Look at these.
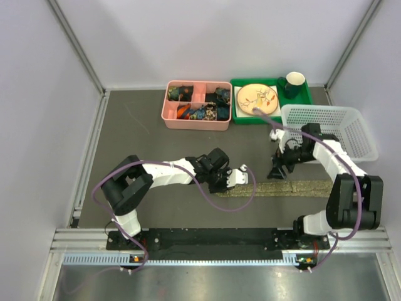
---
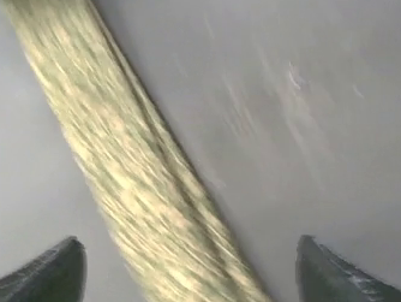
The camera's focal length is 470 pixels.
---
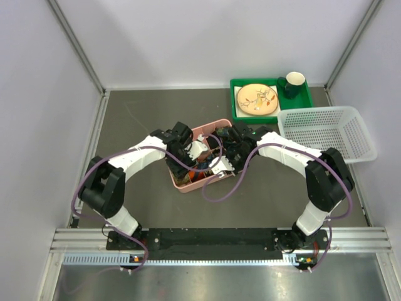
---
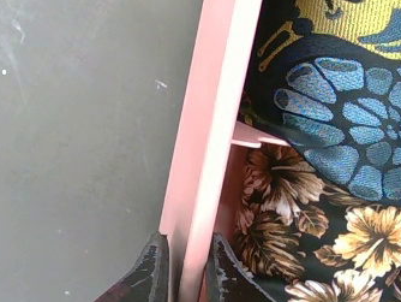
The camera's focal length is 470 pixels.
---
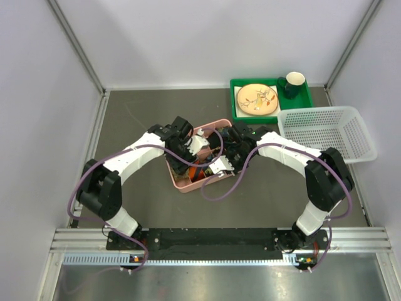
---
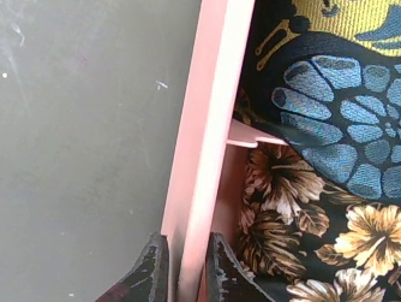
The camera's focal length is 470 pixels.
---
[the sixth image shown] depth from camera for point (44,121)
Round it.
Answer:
Roughly 18 centimetres.
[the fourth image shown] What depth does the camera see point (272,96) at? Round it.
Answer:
Roughly 16 centimetres.
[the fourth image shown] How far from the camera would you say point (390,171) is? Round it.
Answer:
Roughly 15 centimetres.
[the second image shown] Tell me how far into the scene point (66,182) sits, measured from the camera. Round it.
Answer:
Roughly 25 centimetres.
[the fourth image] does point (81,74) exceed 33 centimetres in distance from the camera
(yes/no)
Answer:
No.
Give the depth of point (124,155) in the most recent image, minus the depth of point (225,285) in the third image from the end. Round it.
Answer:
9 centimetres.
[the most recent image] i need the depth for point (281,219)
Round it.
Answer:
Roughly 17 centimetres.
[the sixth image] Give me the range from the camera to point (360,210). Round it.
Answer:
Roughly 17 centimetres.
